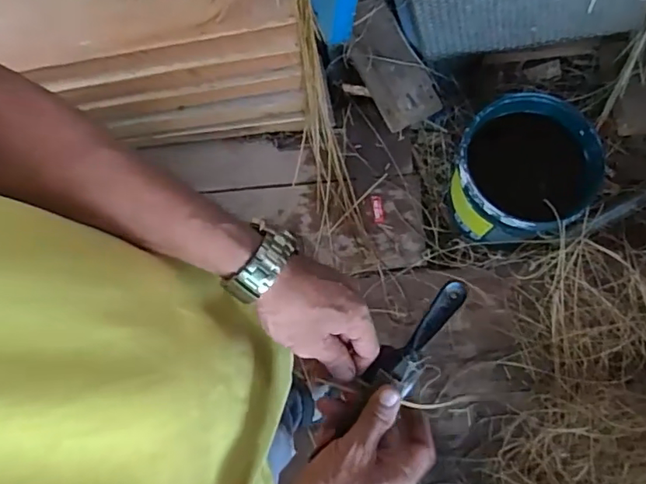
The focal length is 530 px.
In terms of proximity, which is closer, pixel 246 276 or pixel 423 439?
pixel 246 276

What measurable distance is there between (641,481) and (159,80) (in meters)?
1.34

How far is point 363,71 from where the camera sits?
1.36m

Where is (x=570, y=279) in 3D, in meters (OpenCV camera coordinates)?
(0.562, 0.085, 1.165)

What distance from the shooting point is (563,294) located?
46.19 inches

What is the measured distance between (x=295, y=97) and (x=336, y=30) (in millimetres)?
257

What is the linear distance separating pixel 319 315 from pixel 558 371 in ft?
3.13

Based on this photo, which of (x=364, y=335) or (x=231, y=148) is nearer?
(x=364, y=335)

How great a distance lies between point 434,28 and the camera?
3.847 ft

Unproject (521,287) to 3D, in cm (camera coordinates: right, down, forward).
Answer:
(46.6, 10.6, 121.9)

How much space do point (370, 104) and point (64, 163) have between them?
115.4 centimetres

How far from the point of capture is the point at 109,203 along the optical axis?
0.35 metres

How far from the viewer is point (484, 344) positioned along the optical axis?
1219 mm

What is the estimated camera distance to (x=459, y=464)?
115.9 centimetres

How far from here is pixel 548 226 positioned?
106.9cm

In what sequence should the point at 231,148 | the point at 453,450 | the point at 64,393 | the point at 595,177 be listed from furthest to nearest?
the point at 231,148, the point at 453,450, the point at 595,177, the point at 64,393

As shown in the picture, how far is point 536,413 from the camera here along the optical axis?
1.15 m

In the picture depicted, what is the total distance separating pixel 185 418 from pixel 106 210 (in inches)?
5.54

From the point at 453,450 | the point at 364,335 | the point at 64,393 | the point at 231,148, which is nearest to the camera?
the point at 64,393

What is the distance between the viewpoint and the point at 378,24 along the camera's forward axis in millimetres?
1329

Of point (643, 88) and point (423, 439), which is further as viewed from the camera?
point (643, 88)

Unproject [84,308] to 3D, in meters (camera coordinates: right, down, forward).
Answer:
(-0.118, 0.033, 0.276)

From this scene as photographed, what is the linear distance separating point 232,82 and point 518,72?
767mm
